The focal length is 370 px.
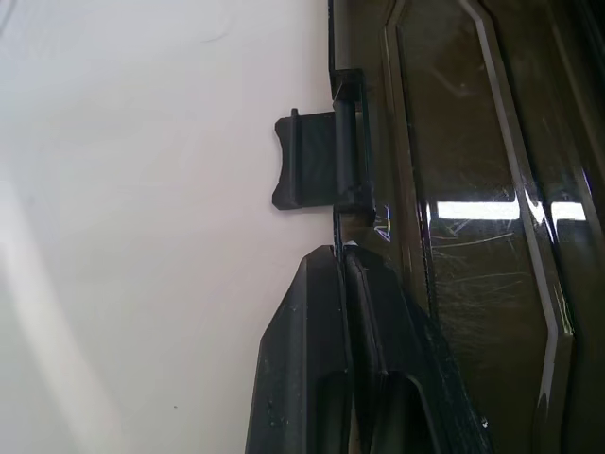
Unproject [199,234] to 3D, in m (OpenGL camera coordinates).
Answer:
(-0.032, -0.002, -0.115)

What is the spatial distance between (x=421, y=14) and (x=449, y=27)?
0.012 metres

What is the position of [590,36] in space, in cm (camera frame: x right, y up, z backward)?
(8.9, 5.9, -11.4)

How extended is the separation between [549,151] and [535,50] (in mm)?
37

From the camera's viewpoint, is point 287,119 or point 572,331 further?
point 287,119

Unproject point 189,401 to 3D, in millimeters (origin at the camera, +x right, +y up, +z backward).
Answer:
(-30, -45, -97)

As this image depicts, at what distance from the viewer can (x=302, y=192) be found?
0.354ft

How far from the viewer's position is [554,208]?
9.7 cm

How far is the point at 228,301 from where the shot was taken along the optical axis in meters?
0.106

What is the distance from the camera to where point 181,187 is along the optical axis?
0.122 meters

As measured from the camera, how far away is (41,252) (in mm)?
122

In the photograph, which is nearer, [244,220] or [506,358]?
[506,358]

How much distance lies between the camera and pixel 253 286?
0.106 meters

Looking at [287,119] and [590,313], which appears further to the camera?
[287,119]

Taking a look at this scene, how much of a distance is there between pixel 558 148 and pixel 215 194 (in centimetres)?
10.2

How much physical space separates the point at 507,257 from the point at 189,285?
0.087 metres

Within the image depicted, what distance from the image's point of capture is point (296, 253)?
0.351ft

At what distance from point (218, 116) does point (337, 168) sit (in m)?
0.051

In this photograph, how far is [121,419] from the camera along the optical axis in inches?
3.86

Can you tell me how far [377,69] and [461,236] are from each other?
0.063 metres

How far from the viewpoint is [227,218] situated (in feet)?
0.381
